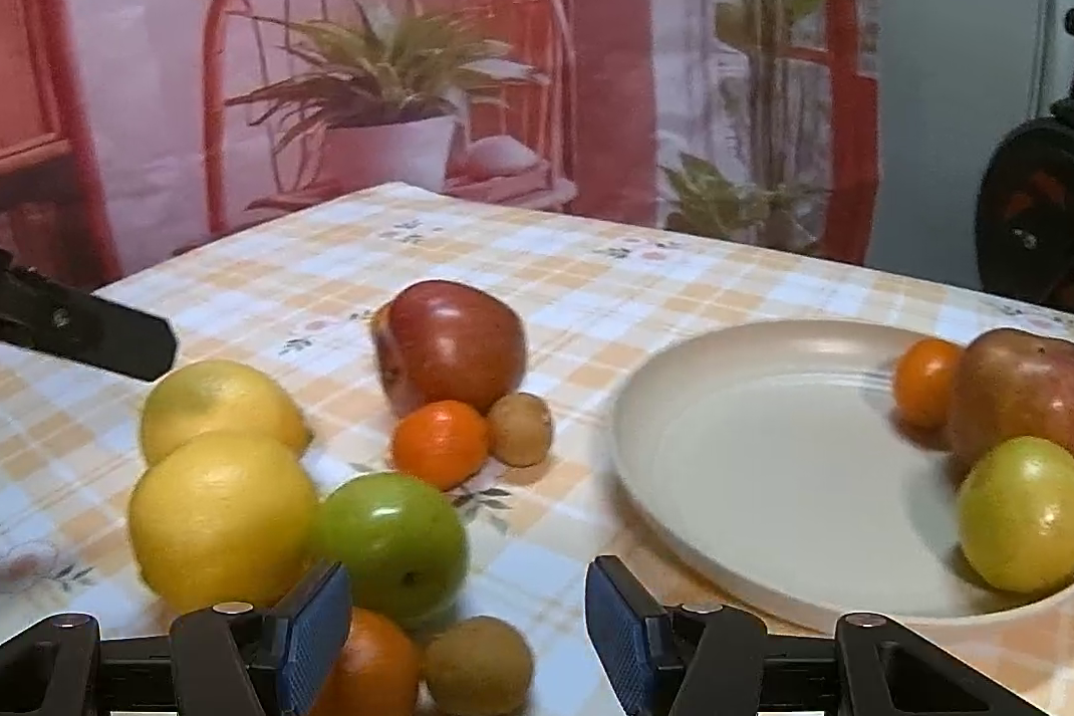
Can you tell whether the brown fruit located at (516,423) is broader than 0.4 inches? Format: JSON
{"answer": true}
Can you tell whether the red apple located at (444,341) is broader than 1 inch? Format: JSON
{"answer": true}
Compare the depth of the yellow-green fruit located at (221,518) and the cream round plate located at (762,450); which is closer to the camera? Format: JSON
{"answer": "yellow-green fruit"}
